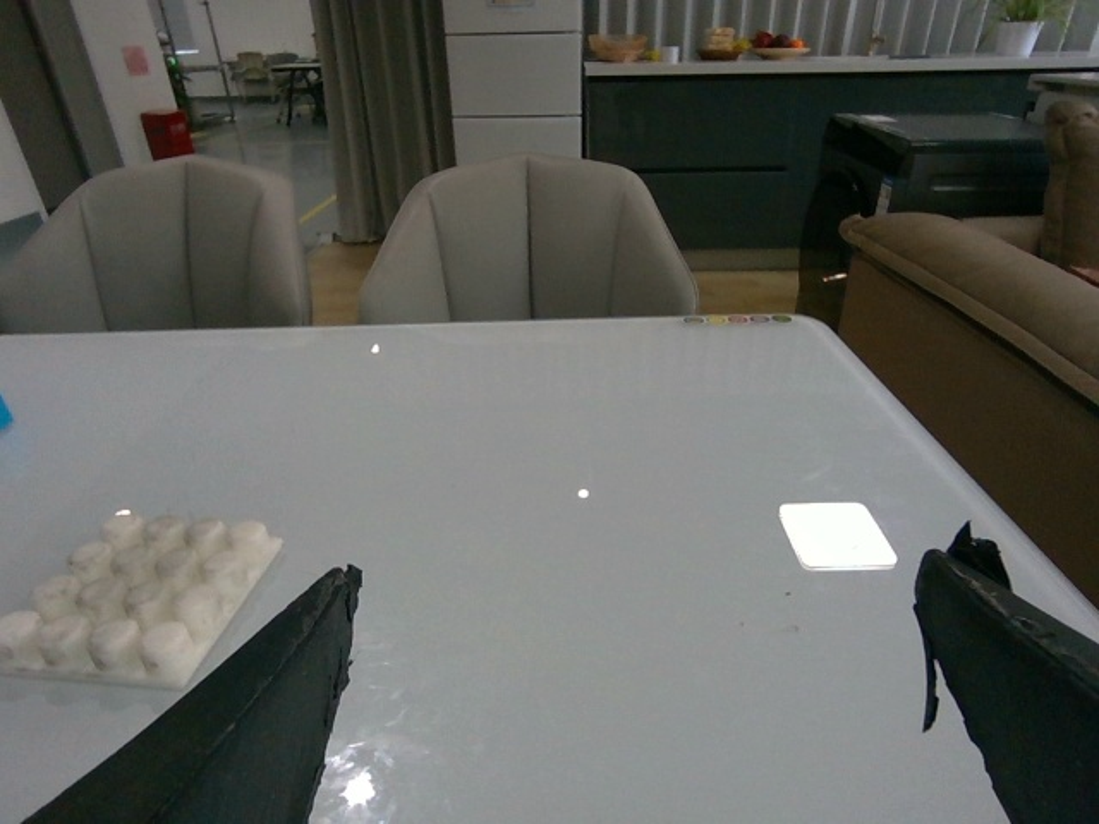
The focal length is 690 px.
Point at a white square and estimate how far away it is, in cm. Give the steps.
Position in the image: (833, 536)
Endpoints: (789, 537), (883, 537)
Size in pixels = 883 - 789 = 94 px
True size ≈ 7.1 cm
Depth = focal length * true size / size in pixels = 690 * 7.1 / 94 = 52.1 cm
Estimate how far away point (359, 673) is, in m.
0.405
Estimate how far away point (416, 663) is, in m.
0.411
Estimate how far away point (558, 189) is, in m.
1.001
